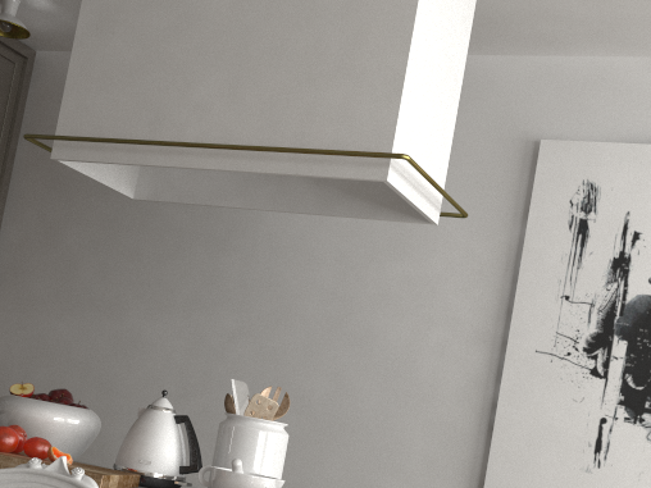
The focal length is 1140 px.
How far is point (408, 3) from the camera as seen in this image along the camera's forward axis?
8.46ft

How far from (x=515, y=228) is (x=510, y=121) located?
0.39 metres

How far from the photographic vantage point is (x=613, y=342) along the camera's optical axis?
378 cm

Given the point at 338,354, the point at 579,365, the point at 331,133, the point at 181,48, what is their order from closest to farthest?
the point at 331,133, the point at 181,48, the point at 579,365, the point at 338,354

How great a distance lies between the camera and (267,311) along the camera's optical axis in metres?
4.30

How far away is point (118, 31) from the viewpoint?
9.37 feet

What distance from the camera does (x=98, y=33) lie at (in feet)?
9.44

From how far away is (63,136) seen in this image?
277 centimetres

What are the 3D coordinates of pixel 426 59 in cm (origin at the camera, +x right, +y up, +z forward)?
(22, 42, 266)

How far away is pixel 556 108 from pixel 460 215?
1.32m

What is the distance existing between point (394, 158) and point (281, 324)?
1.90m

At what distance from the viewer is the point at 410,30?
256 cm

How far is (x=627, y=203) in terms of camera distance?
3871 mm

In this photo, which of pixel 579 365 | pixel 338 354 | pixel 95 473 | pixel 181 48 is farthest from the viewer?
pixel 338 354

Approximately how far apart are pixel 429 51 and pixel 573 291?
4.76ft

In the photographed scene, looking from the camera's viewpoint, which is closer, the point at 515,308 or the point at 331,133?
the point at 331,133

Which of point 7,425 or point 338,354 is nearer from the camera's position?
point 7,425

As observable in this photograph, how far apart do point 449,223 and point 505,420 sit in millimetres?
735

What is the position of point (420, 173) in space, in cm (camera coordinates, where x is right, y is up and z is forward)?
(21, 15, 254)

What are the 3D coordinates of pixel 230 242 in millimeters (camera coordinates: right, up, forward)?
(-372, 5, 4422)

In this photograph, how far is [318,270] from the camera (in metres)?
4.26

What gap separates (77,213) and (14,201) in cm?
34

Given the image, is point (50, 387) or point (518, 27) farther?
point (50, 387)
